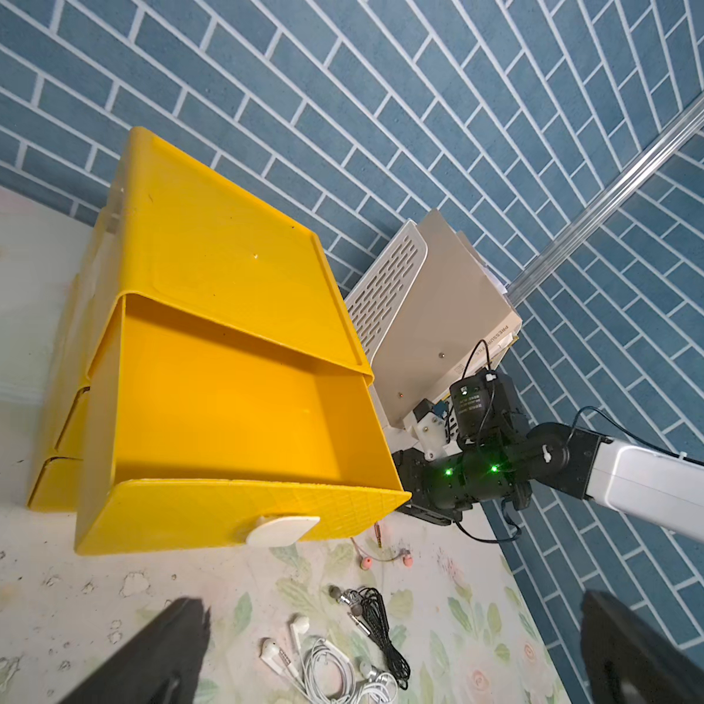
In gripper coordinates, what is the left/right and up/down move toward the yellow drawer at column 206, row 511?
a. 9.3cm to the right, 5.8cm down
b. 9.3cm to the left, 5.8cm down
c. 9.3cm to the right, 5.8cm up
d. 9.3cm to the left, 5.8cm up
b.

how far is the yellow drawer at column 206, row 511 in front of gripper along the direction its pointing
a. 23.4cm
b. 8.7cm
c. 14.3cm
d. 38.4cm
b.

